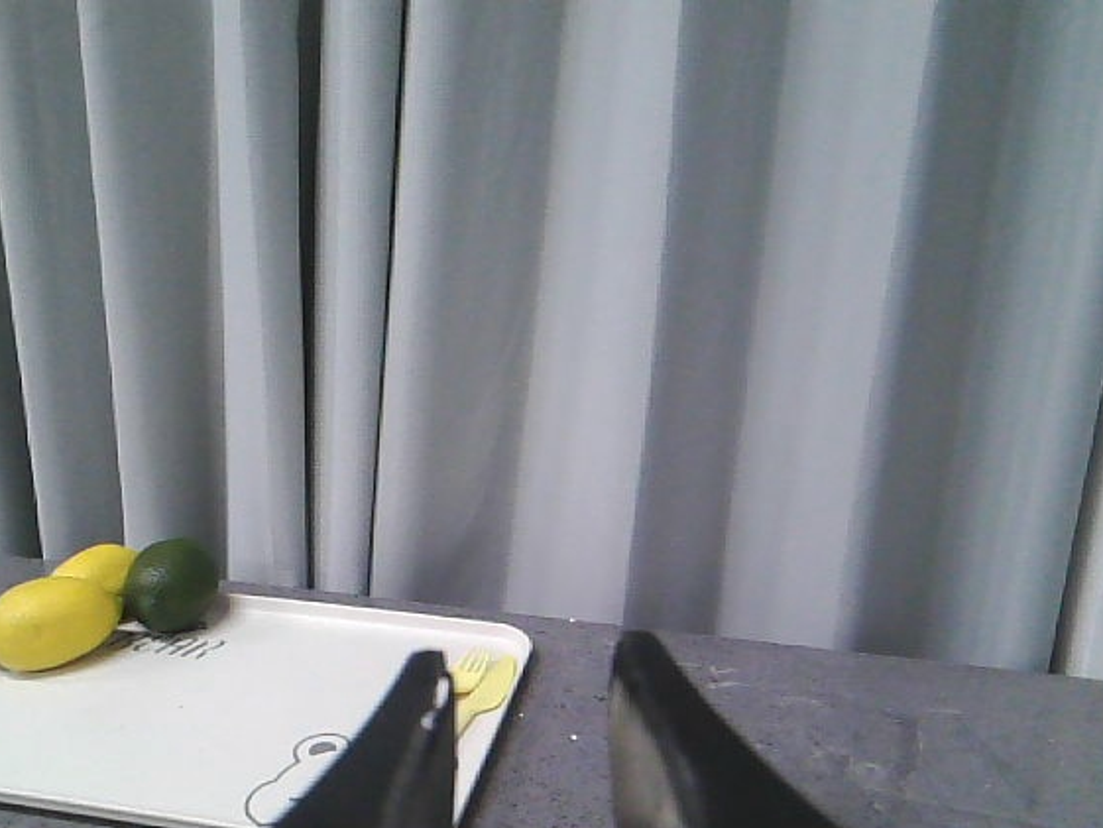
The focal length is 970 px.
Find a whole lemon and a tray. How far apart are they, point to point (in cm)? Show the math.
Whole lemon: at (50, 620), depth ≈ 66.5 cm
Tray: at (195, 732), depth ≈ 61.4 cm
Gap in the image plane ≈ 13.1 cm
Depth gap = 66.5 − 61.4 = 5.1 cm
Distance = √(gap in the image plane² + depth gap²) = √(13.1² + 5.1²) = 14.1 cm
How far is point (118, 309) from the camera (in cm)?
79.4
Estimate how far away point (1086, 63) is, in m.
0.635
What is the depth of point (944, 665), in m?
0.734
